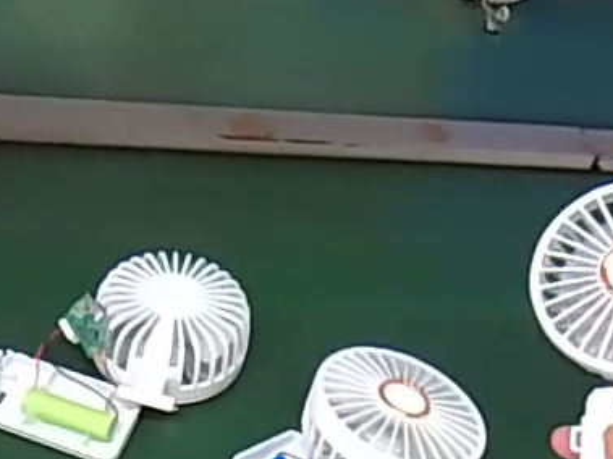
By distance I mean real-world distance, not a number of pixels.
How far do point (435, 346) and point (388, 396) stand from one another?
277mm

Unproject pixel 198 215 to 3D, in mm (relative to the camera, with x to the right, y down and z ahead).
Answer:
(-82, -10, 676)

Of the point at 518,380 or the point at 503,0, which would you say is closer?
the point at 518,380

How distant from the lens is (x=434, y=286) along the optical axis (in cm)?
73.1

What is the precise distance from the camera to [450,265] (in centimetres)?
73.3

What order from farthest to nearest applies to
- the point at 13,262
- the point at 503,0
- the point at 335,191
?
the point at 503,0 → the point at 335,191 → the point at 13,262

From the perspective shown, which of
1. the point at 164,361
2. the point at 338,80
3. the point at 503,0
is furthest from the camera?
the point at 338,80

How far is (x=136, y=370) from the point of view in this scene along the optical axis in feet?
1.532

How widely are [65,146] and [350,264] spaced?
0.775 feet

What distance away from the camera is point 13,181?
655 millimetres

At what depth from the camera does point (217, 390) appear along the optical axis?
19.36 inches

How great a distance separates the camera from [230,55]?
1035 mm

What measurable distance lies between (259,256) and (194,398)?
22.3cm

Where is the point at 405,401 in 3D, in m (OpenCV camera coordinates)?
(0.048, 0.086, 0.462)

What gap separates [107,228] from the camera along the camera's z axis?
0.664 metres

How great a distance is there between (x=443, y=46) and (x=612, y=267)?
67.6cm

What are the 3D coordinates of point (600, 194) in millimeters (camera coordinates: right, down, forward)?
(131, -15, 428)

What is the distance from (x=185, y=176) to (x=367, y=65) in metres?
0.443

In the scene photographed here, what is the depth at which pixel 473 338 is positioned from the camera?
0.733m

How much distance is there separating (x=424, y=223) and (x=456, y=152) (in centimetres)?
6.0

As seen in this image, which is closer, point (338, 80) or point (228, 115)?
point (228, 115)

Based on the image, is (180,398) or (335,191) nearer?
(180,398)

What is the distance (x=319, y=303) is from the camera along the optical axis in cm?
71.2
